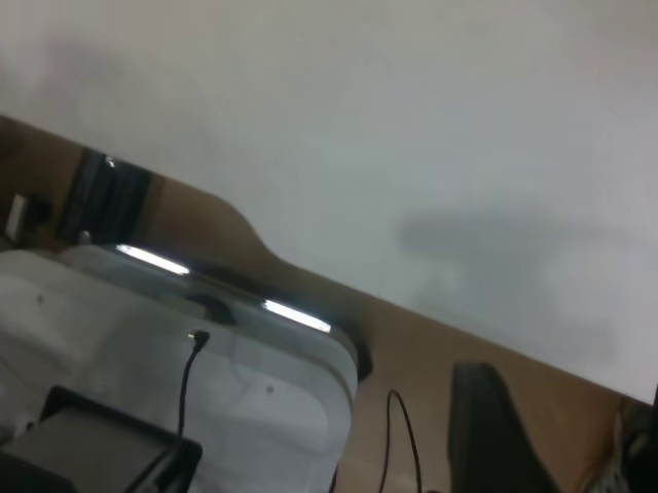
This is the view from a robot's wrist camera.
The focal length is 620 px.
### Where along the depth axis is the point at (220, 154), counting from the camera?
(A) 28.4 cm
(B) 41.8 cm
(B)

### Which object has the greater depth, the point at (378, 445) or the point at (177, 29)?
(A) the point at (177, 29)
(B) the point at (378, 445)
(B)

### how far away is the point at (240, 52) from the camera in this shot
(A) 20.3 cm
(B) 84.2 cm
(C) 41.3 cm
(C)

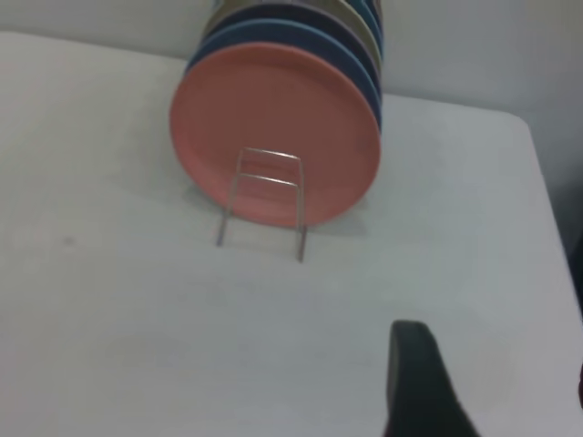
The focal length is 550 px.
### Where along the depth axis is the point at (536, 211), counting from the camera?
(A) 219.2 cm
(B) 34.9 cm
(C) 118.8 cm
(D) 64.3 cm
(D)

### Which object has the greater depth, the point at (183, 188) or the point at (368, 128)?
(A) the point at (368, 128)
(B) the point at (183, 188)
(B)

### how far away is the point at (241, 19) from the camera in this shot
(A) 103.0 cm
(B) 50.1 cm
(B)

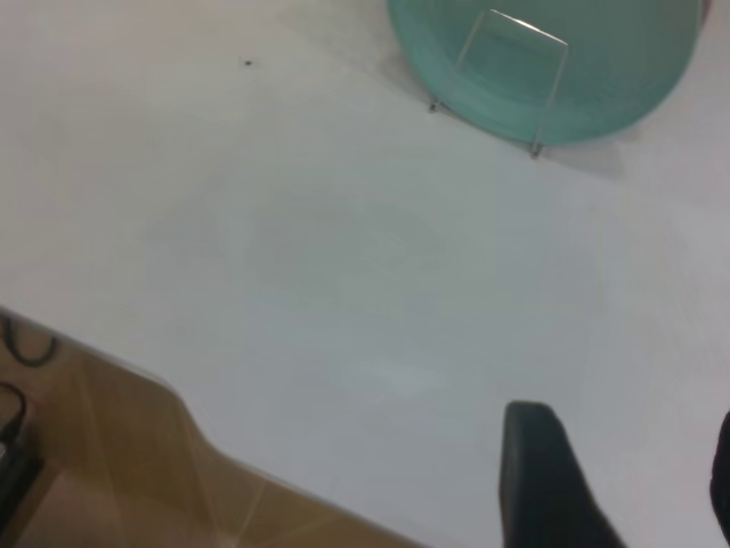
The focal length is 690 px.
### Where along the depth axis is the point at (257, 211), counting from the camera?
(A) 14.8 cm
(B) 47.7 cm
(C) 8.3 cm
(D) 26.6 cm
(B)

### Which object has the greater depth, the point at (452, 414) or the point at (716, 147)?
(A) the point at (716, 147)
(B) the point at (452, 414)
(A)

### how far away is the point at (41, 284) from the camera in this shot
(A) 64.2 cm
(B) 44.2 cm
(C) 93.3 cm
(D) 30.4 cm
(B)

